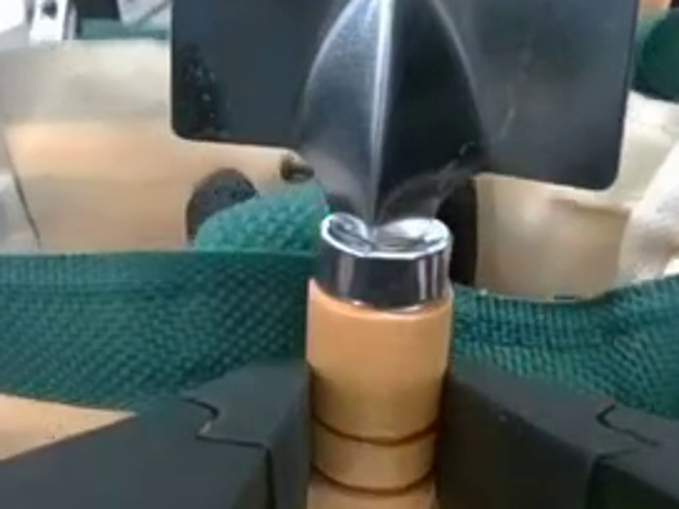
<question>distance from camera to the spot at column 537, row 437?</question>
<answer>0.070 m.</answer>
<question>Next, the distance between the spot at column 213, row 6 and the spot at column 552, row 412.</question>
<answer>0.058 m.</answer>
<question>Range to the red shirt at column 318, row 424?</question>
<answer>I don't see any red shirt in this image.</answer>
